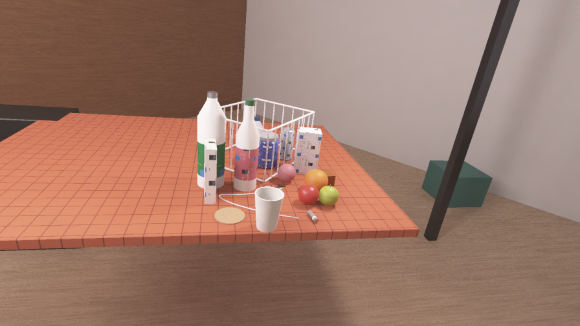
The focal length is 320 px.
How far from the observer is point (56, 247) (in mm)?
780

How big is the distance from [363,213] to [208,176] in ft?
1.630

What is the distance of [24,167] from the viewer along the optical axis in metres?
1.069

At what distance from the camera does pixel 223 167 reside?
1.071 meters

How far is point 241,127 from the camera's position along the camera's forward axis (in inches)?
39.99

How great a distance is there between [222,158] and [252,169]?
10.3cm

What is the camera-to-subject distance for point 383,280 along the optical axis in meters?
1.815

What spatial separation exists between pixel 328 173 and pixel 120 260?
1275 mm

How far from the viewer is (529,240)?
236.5cm

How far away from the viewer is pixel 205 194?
3.176ft

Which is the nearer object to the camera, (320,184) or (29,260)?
(320,184)

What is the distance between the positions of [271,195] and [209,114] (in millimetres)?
313

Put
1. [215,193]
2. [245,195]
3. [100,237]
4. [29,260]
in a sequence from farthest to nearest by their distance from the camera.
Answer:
[29,260] > [245,195] > [215,193] > [100,237]

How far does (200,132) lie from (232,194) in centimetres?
21.9

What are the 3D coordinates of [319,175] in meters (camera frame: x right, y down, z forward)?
(0.100, 0.043, 1.097)

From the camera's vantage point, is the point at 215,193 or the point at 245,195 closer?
the point at 215,193

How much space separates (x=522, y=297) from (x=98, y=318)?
2165 millimetres

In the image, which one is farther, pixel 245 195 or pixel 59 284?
pixel 59 284

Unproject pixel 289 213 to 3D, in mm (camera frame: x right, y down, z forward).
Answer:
(-1, 153, 989)

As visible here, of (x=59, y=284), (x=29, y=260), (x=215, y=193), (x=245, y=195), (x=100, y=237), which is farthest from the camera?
(x=29, y=260)

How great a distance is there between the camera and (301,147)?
121.5 cm

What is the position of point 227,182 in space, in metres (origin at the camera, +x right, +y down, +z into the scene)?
(-0.218, 0.066, 1.130)

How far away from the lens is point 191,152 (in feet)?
4.363
